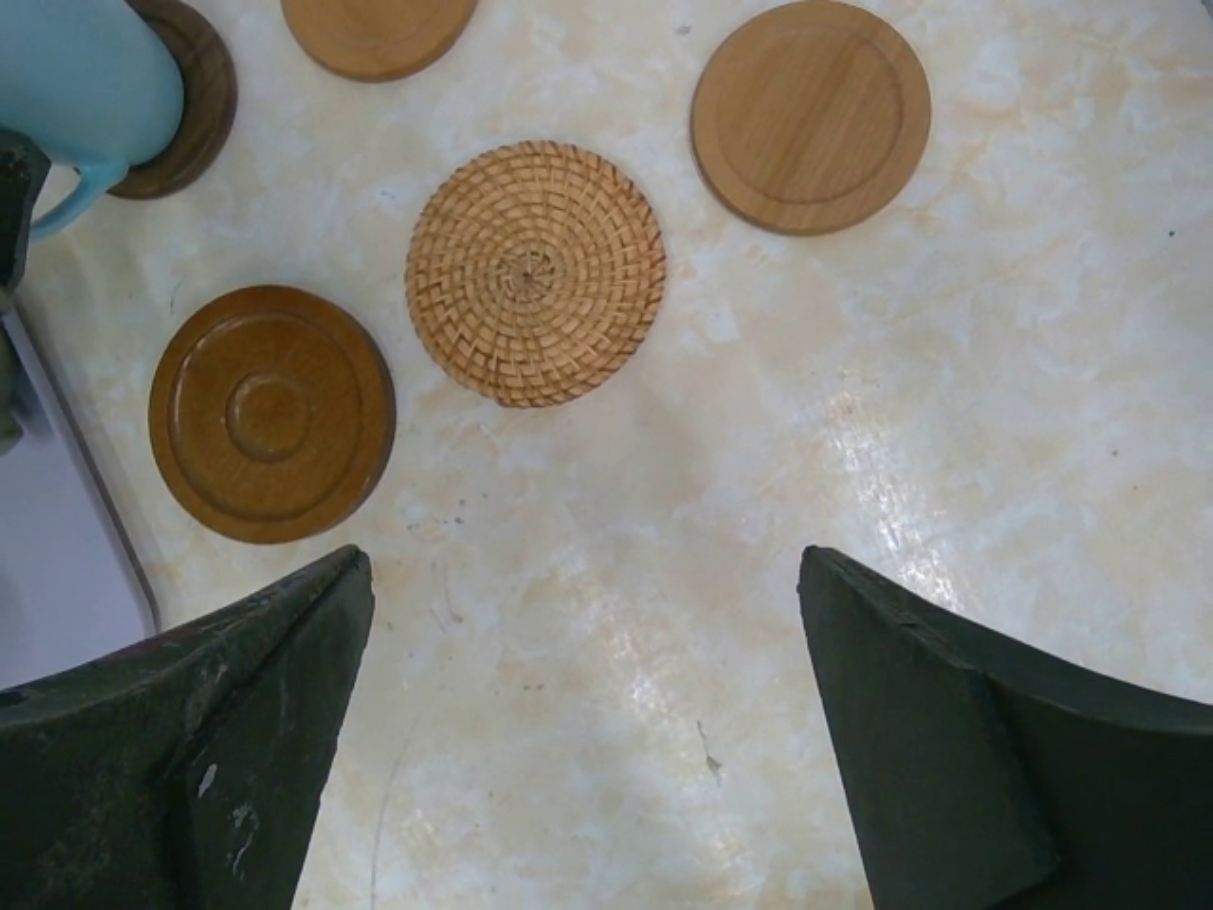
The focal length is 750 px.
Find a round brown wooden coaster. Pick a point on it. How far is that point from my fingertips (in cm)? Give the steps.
Where the fingertips would meet: at (587, 562), depth ~ 14.9 cm
Round brown wooden coaster: at (810, 114), depth ~ 28.3 cm
Forward = object depth - fingertip depth = 28.3 - 14.9 = 13.4 cm
Right of the fingertips ~ 8.2 cm
Down from the fingertips ~ -15.3 cm
Straight-line distance = sqrt(forward**2 + right**2 + down**2) = sqrt(13.4**2 + 8.2**2 + (-15.3)**2) = 21.9 cm
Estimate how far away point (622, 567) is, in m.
0.299
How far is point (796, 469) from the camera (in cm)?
28.9
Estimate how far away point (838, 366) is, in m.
0.287
